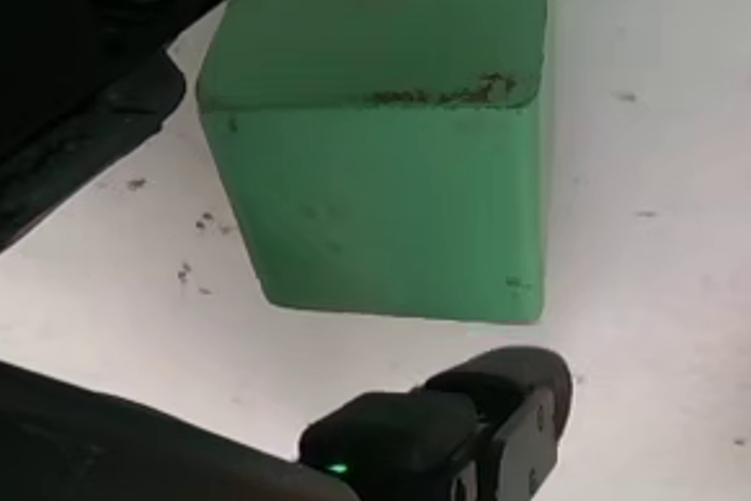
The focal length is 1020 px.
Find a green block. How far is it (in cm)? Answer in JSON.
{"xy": [372, 94], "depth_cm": 13.7}
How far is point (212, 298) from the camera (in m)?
0.271
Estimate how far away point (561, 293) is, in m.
0.239
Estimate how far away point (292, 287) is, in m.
0.172
